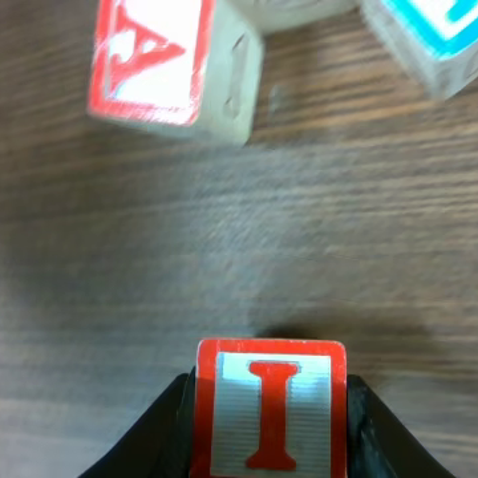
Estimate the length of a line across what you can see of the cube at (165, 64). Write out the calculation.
Actual size ≈ 4.0 cm
Endpoints: (94, 56), (259, 75)
Size in the image = √((259 - 94)² + (75 - 56)²) = 166 px
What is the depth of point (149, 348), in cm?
13.4
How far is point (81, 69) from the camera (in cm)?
13.7
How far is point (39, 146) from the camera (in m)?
0.145
